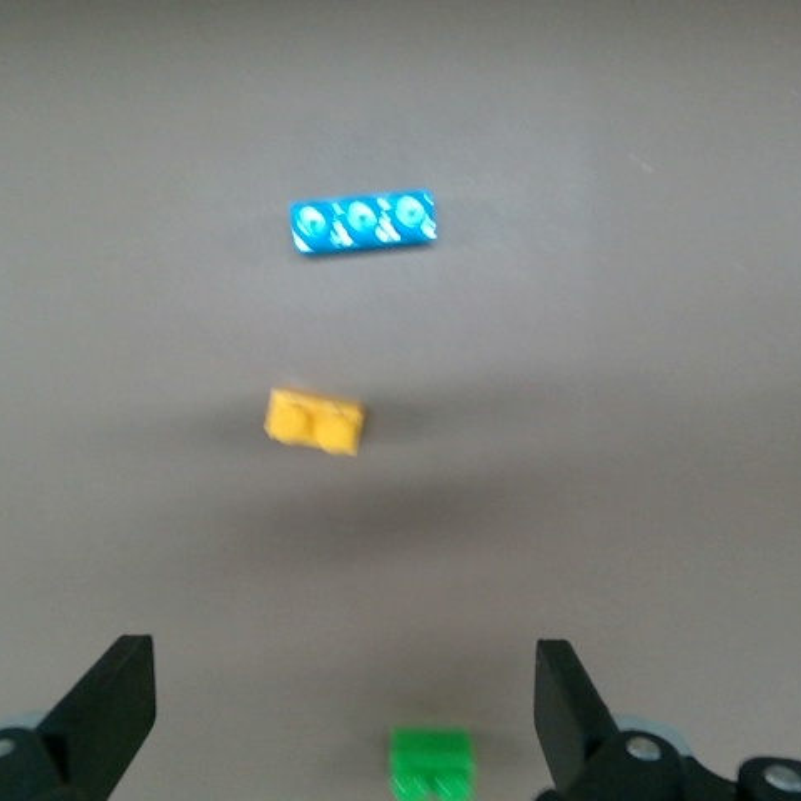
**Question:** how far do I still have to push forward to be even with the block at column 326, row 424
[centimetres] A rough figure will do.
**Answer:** 28 centimetres

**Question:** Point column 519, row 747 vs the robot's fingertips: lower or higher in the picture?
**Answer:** lower

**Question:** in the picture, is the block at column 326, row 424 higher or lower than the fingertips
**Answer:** higher

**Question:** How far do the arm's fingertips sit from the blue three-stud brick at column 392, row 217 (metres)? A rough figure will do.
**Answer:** 0.32 metres

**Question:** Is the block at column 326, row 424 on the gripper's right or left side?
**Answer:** left

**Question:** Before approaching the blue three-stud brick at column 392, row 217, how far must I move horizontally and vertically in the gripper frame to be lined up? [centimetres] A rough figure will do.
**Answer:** right by 1 centimetre; up by 16 centimetres

